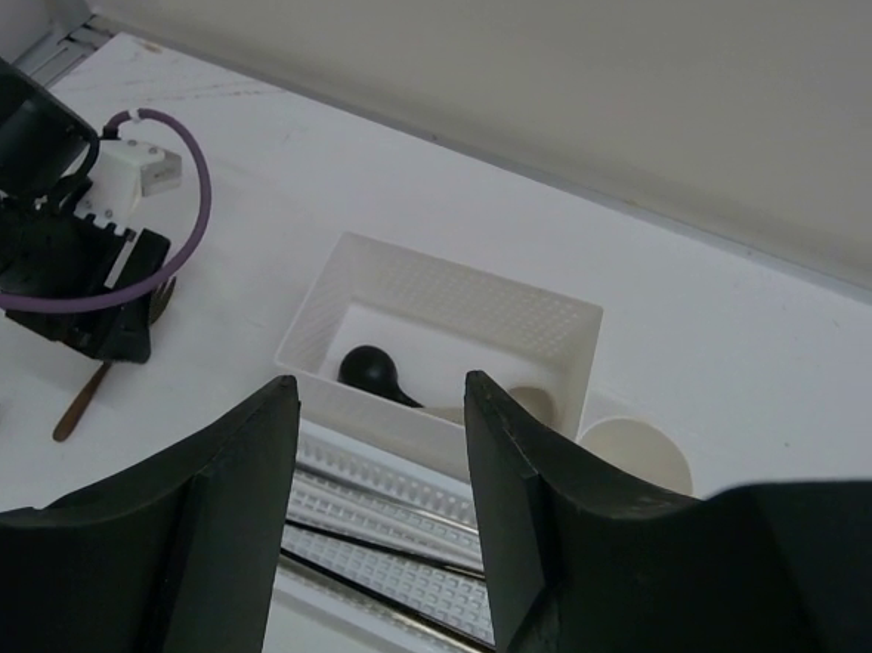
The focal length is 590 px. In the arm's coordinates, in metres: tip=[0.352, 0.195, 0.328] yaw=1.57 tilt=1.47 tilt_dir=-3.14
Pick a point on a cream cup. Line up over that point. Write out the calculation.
Cream cup: at (640, 451)
Spot straight below the gripper: (394, 583)
Error right in the image ≈ 0.165 m
Error up in the image ≈ 0.070 m
Image right, in the arm's axes = (cos(yaw), sin(yaw)) = (cos(1.57), sin(1.57)) = (0.001, 1.000)
Image up, in the arm's axes = (-sin(yaw), cos(yaw)) = (-1.000, 0.001)
Move = error right × image right + error up × image up = 0.165 × (0.001, 1.000) + 0.070 × (-1.000, 0.001) = (-0.070, 0.165) m
Goal = tip + move = (0.352, 0.195) + (-0.070, 0.165) = (0.282, 0.360) m
Distance to move = √((-0.070)² + 0.165²) = 0.179 m
Already lined up (within 0.02 m)? 0.179 ≥ 0.02, so no
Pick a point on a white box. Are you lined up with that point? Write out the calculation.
White box: at (518, 306)
Spot straight below the gripper: (394, 583)
Error right in the image ≈ 0.094 m
Error up in the image ≈ 0.181 m
Image right, in the arm's axes = (cos(yaw), sin(yaw)) = (cos(1.57), sin(1.57)) = (0.001, 1.000)
Image up, in the arm's axes = (-sin(yaw), cos(yaw)) = (-1.000, 0.001)
Move = error right × image right + error up × image up = 0.094 × (0.001, 1.000) + 0.181 × (-1.000, 0.001) = (-0.181, 0.094) m
Goal = tip + move = (0.352, 0.195) + (-0.181, 0.094) = (0.171, 0.289) m
Distance to move = √((-0.181)² + 0.094²) = 0.204 m
Lined up (within 0.02 m)? 0.204 ≥ 0.02, so no
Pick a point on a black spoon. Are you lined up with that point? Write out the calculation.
Black spoon: at (370, 368)
Spot straight below the gripper: (394, 583)
Error right in the image ≈ -0.019 m
Error up in the image ≈ 0.149 m
Image right, in the arm's axes = (cos(yaw), sin(yaw)) = (cos(1.57), sin(1.57)) = (0.001, 1.000)
Image up, in the arm's axes = (-sin(yaw), cos(yaw)) = (-1.000, 0.001)
Move = error right × image right + error up × image up = -0.019 × (0.001, 1.000) + 0.149 × (-1.000, 0.001) = (-0.149, -0.019) m
Goal = tip + move = (0.352, 0.195) + (-0.149, -0.019) = (0.203, 0.176) m
Distance to move = √((-0.149)² + (-0.019)²) = 0.150 m
Lined up (within 0.02 m)? 0.150 ≥ 0.02, so no
